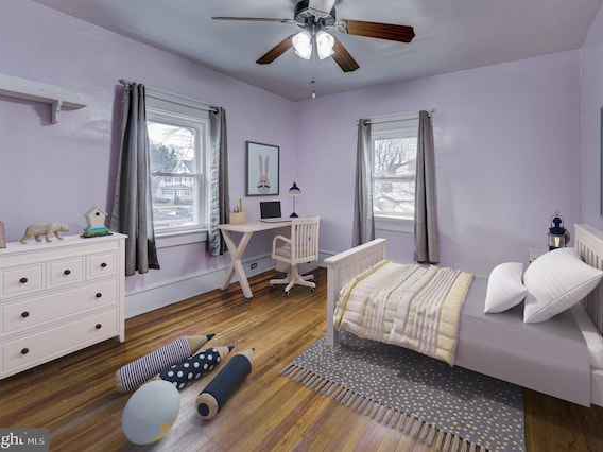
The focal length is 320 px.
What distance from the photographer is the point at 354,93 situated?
427 centimetres

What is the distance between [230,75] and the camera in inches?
151

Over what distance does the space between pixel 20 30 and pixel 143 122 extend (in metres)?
0.94

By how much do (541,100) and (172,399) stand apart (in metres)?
3.91

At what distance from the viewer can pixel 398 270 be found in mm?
2647

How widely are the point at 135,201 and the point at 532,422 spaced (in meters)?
3.20

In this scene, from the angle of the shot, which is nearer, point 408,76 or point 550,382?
point 550,382

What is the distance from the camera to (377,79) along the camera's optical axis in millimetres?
3785

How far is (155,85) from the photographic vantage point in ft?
10.4

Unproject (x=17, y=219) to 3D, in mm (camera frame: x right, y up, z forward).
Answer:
(-2051, 50, 2411)

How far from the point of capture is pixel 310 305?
3.31 m

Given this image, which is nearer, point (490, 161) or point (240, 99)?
point (490, 161)

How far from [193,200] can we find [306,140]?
77.3 inches

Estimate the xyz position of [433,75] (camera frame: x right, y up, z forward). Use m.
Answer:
(1.53, 1.74, 3.63)

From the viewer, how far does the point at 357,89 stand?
4.22 metres

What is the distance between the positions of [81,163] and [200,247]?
55.1 inches

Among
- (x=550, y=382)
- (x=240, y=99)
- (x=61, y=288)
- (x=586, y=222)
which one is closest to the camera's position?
(x=550, y=382)

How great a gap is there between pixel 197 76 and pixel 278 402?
129 inches

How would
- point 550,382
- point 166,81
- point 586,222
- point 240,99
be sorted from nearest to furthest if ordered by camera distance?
1. point 550,382
2. point 586,222
3. point 166,81
4. point 240,99

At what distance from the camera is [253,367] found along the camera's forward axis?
7.09 feet

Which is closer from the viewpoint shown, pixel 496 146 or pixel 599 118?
pixel 599 118

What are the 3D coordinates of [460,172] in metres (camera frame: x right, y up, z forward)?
(1.80, 0.61, 3.55)

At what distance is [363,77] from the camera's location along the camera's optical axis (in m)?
3.76
